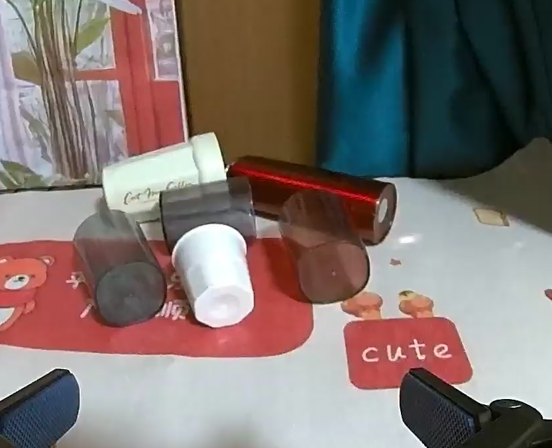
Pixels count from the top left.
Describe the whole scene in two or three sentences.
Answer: Several cups and a shiny red cylindrical tumbler lie on their sides or tilted in a cluster on a light tabletop printed with red patches and cartoon bears. Behind them are a picture with plant stems and a red frame, a brown panel and a dark teal curtain. Two dark gripper fingers show at the bottom corners.
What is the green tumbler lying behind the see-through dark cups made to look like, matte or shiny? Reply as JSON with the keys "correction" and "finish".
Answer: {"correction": "The tumbler is red, not green.", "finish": "shiny"}
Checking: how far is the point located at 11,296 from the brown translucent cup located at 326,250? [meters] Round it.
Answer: About 0.30 metres.
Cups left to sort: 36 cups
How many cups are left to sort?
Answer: There are 36 cups left to sort.
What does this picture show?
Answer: It shows a group of toppled cups and a tumbler on a decorated tabletop, with a gripper's fingers at the lower edge.
